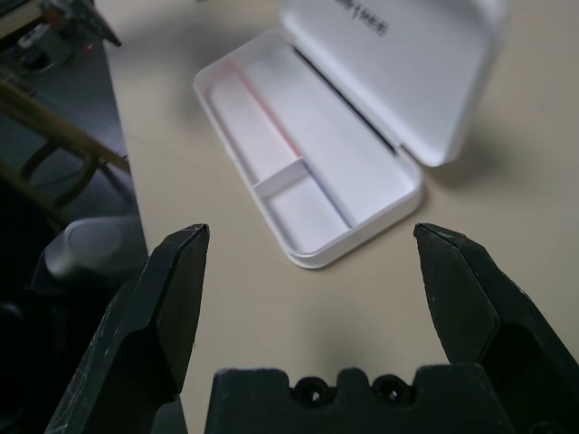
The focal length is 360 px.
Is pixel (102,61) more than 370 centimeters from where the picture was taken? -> no
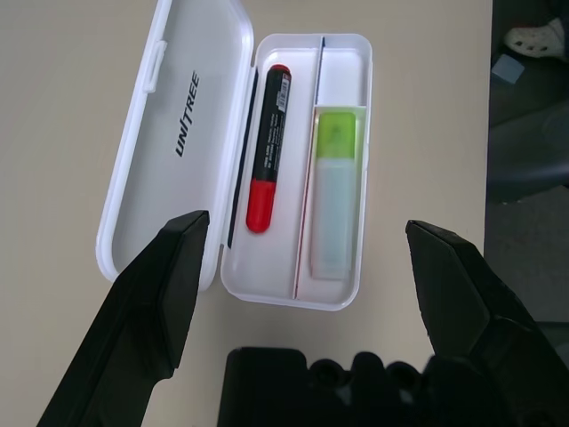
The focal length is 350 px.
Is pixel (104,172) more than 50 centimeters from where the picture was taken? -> no
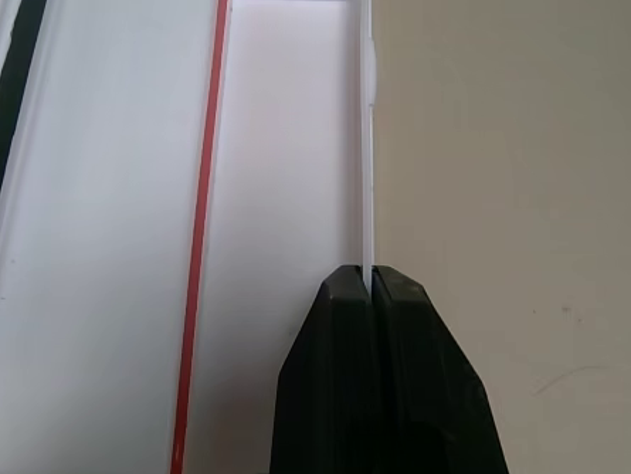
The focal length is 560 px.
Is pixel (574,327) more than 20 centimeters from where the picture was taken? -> no
